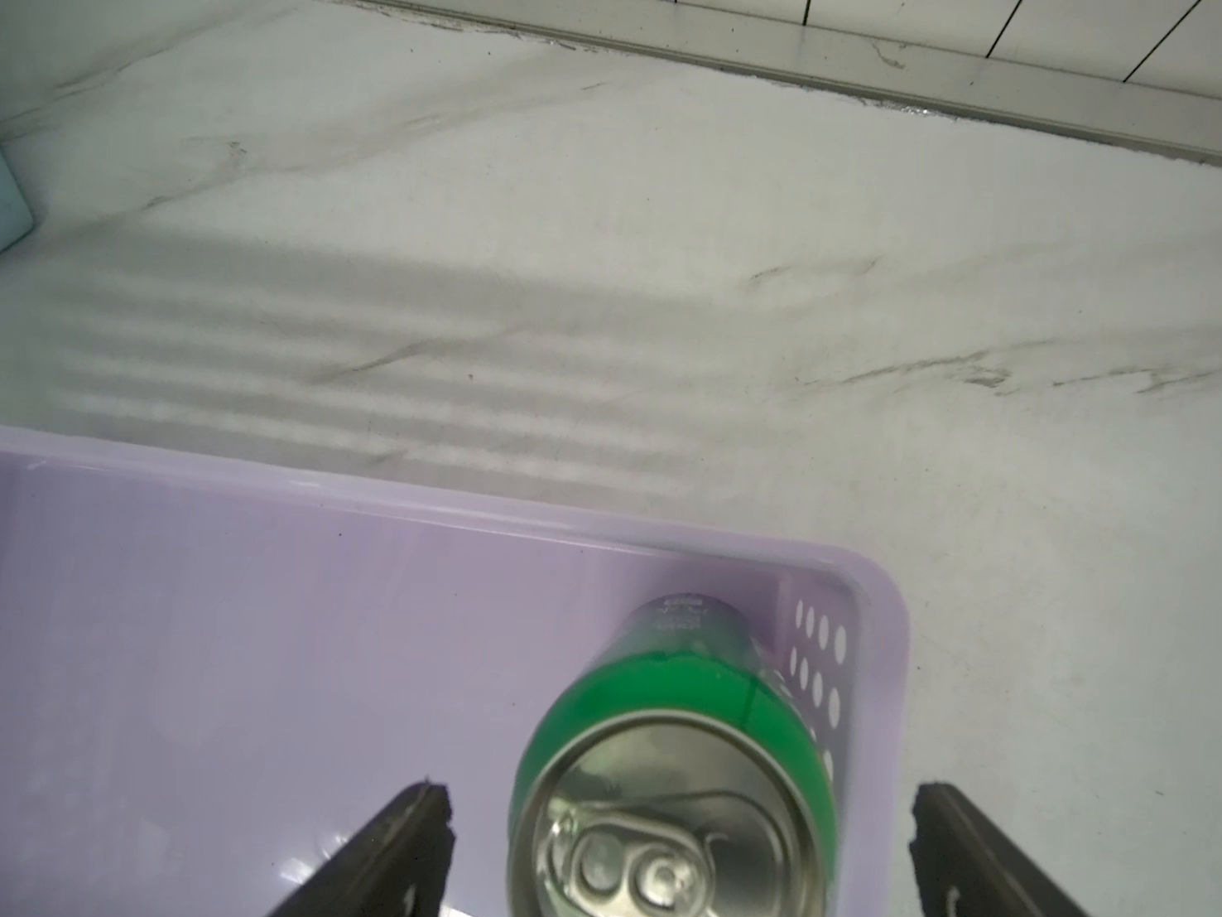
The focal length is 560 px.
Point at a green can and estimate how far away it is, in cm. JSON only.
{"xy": [671, 805], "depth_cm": 9.4}
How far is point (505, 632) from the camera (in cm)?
20.9
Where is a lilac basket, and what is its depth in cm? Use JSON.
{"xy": [208, 647], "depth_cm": 21.4}
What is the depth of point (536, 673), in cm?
20.8
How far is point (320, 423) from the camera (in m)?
0.22
